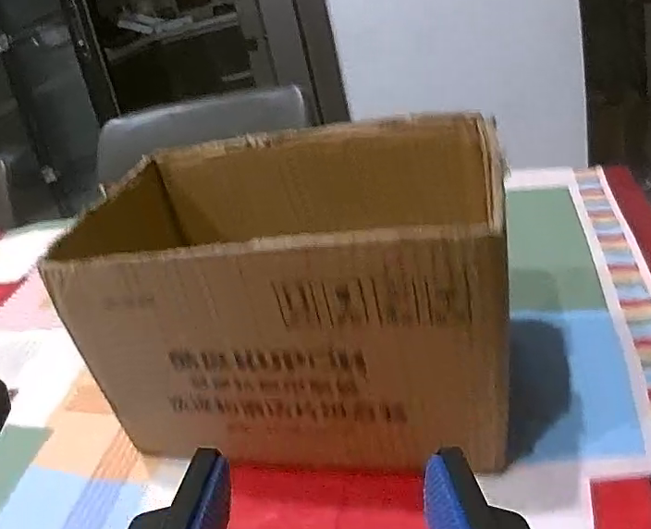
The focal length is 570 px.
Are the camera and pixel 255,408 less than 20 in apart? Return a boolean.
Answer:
True
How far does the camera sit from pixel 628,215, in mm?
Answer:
486
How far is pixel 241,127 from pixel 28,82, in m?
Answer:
1.351
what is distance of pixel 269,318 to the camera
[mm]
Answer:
252
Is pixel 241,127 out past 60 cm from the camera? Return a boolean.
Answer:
True
